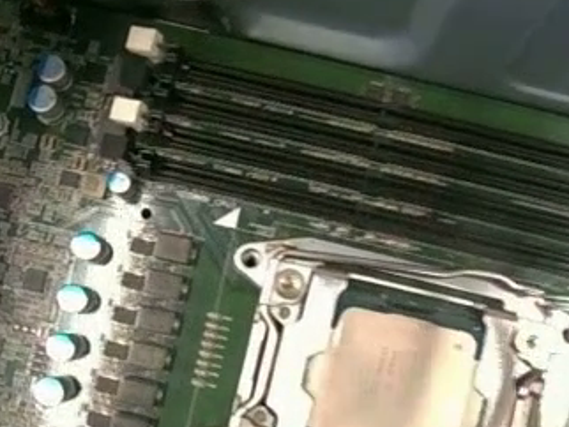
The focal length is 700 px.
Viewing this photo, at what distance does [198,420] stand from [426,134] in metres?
0.10

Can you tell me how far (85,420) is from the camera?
0.631 ft

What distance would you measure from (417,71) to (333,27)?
0.03 m

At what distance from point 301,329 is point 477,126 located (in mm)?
77

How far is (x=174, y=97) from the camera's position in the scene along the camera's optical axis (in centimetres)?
20.2

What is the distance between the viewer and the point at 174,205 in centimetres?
20.3

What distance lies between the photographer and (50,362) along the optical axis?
195 millimetres

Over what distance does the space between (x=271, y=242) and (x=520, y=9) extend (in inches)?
3.44

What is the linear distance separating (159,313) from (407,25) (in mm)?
102

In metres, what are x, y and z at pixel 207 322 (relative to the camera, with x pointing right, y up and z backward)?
(-0.022, -0.031, -0.197)

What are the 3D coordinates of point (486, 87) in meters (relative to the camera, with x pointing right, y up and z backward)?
(0.058, 0.036, -0.207)

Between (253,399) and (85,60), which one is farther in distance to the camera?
(85,60)

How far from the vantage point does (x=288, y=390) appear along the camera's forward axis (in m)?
0.19

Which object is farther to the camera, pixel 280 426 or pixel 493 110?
pixel 493 110

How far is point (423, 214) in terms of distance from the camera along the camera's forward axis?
203 mm

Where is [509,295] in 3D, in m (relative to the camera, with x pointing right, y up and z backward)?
(0.064, -0.023, -0.198)

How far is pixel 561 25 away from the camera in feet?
0.55

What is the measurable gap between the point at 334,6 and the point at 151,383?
4.45 inches

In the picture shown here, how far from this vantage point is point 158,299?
0.648 feet

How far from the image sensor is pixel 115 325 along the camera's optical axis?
0.20 metres
